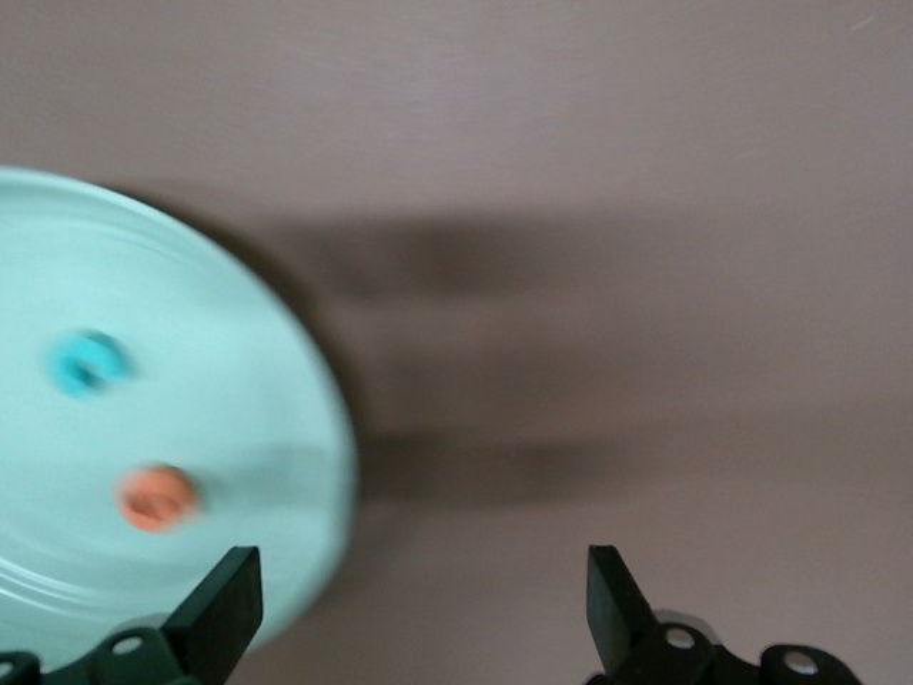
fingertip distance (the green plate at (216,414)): 9.8 centimeters
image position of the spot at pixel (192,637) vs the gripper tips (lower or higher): lower
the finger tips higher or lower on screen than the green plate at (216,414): lower
